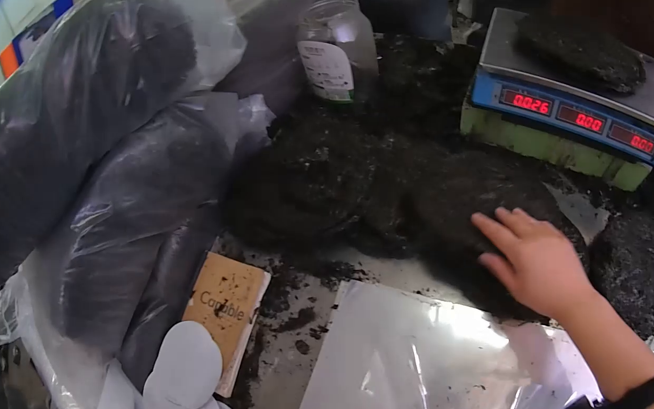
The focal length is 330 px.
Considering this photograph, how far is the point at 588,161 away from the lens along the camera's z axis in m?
0.420

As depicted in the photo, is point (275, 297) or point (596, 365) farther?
point (275, 297)

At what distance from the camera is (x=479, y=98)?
1.374 feet

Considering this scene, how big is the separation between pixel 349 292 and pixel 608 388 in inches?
13.83

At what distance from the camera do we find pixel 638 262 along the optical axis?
30.7 cm

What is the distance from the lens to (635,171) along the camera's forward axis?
364mm

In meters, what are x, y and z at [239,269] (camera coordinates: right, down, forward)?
(-0.145, 0.099, 0.508)

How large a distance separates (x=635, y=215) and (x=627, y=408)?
1.131 feet

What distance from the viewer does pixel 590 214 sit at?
412 mm

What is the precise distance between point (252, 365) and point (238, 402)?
6.4 centimetres

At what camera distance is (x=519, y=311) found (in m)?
0.359

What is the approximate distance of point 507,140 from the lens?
1.626 ft

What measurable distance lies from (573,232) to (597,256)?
0.056m

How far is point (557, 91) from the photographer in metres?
0.354

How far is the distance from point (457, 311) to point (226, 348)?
0.345m

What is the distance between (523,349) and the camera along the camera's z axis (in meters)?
0.329

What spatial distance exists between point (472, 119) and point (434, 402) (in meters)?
0.447

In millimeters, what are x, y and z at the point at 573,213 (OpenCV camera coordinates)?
(397, 0, 422)

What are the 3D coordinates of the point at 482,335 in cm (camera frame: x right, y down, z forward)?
(19.6, 16.8, 35.8)
